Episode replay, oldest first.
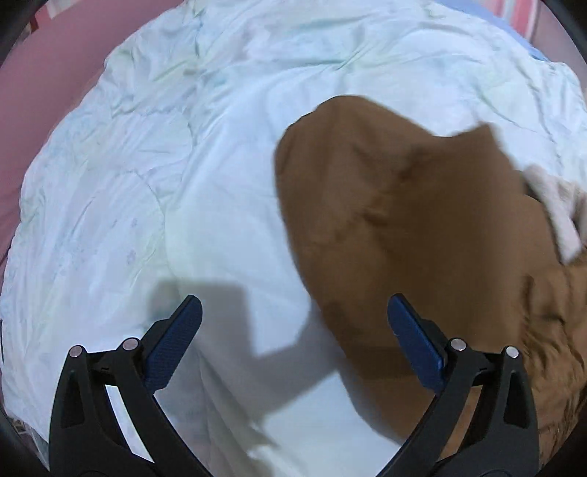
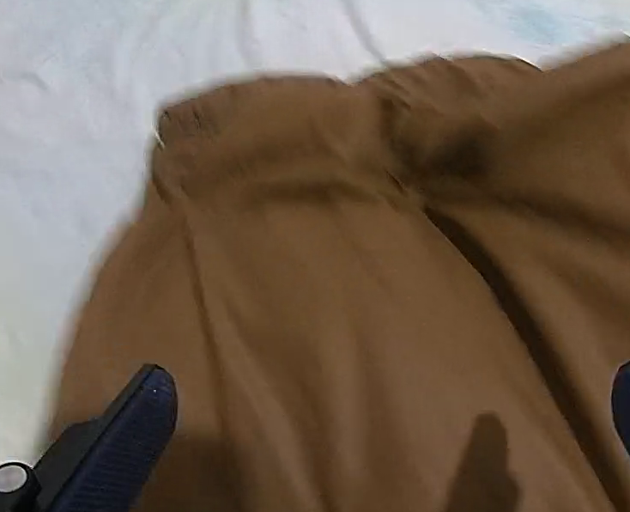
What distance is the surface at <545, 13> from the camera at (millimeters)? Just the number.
394
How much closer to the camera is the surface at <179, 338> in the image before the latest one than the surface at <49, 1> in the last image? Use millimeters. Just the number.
327
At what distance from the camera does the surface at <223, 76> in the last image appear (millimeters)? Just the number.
377
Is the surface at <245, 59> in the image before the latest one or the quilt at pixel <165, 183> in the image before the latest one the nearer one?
quilt at pixel <165, 183> in the image before the latest one
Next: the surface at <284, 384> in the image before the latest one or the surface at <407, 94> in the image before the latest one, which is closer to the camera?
surface at <284, 384> in the image before the latest one
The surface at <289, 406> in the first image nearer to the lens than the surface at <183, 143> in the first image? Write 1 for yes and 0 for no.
1
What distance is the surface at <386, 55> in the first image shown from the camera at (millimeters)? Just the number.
344
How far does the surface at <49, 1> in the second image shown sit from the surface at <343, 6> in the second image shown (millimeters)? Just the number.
278
